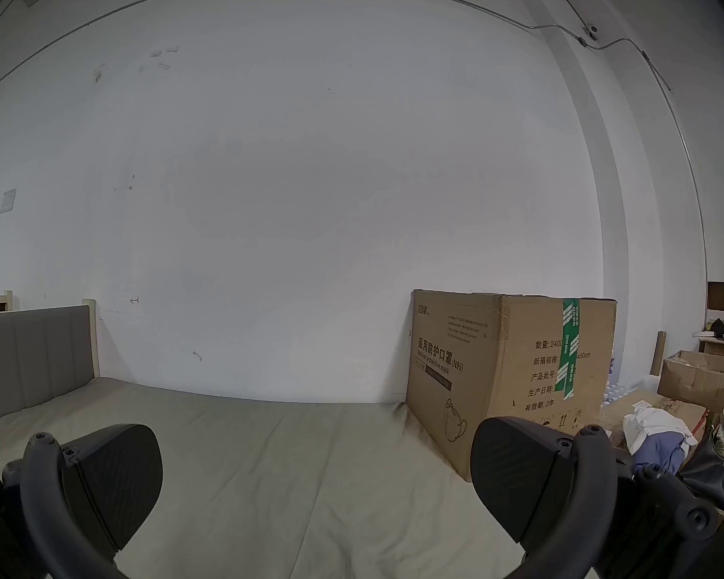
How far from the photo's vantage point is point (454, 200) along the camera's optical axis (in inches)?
48.47

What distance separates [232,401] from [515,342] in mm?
1023

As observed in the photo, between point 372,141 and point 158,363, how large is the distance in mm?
1406

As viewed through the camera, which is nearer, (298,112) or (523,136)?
(298,112)

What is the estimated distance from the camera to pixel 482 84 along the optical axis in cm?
127.8

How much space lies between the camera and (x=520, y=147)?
131.5 centimetres

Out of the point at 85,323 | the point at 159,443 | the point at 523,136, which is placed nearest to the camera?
the point at 159,443

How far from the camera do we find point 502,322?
0.600 meters

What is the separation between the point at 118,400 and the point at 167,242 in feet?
2.333

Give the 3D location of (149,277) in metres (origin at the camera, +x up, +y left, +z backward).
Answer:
(0.053, 0.928, -0.985)

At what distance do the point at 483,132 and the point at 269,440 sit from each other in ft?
5.541

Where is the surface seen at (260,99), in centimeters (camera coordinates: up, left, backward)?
(90.6, 45.0, -106.3)

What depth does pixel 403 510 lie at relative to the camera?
50.2 cm

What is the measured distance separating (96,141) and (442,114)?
1.878m

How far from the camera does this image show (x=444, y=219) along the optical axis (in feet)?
4.010

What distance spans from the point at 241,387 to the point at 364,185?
3.350 feet

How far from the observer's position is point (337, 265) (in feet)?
3.737

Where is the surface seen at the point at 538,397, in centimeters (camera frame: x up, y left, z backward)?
(-28.0, -47.5, -61.9)

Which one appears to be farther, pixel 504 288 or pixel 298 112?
pixel 504 288

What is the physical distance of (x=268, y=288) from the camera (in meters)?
1.089

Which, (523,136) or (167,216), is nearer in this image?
(167,216)

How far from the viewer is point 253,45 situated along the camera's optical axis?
1041mm

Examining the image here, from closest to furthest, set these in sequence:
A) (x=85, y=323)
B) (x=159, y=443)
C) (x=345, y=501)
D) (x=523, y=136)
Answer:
1. (x=345, y=501)
2. (x=159, y=443)
3. (x=85, y=323)
4. (x=523, y=136)
